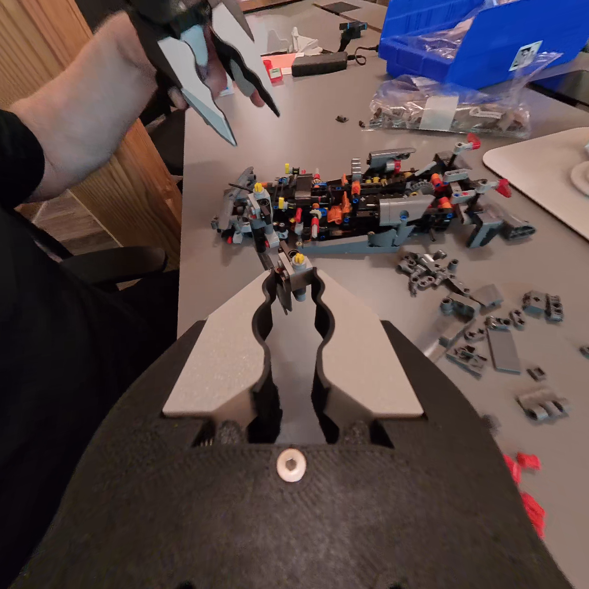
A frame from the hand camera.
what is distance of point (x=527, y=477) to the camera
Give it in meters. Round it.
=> It's 0.14 m away.
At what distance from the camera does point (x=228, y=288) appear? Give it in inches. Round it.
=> Around 10 in.
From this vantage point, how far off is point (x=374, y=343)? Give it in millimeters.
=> It's about 83 mm away.
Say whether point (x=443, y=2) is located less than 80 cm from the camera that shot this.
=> Yep.
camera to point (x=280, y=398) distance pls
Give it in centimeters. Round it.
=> Estimated at 18 cm.
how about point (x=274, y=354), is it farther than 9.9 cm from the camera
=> Yep.
